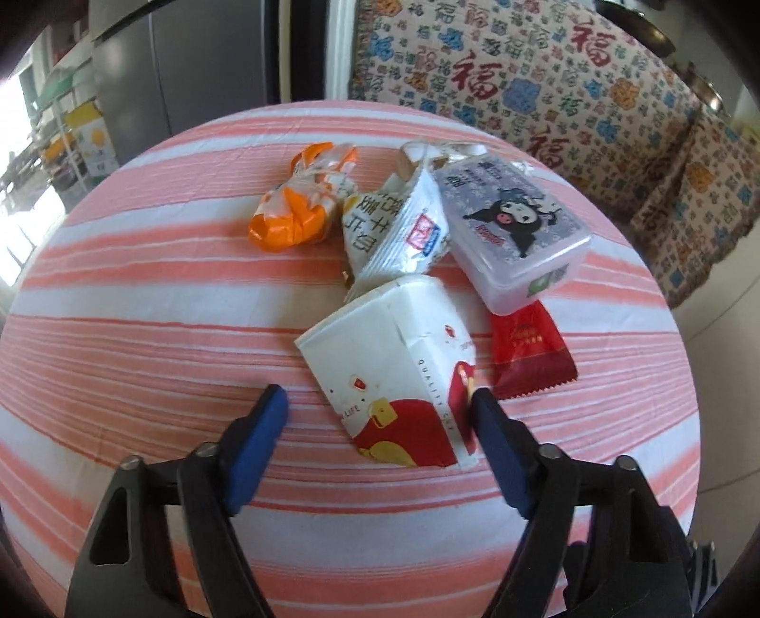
Cropping slivers off the image's upper edge, which object is lost sooner, the flat red sachet located at (527, 352) or the orange-and-white wrapper located at (304, 200)?
The orange-and-white wrapper

Tap the cartoon lid located at (518, 233) on its left side, camera view. Does the cartoon lid located at (518, 233) end up farther or closer, relative to the orange-and-white wrapper located at (304, 200)?
Farther

To get the cartoon lid located at (518, 233) out of the picture by the shortest sideways route, do I slide it left or right?
Right

